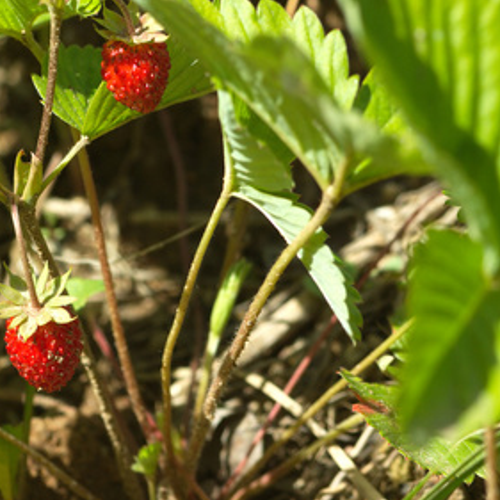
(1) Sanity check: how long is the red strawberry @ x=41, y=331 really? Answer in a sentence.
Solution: At full length, the red strawberry @ x=41, y=331 measures close to 18 mm.
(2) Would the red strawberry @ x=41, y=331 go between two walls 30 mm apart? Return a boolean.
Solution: true
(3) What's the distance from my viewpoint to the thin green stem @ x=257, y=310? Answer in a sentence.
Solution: In this image, the depth of the thin green stem @ x=257, y=310 is roughly 196 mm.
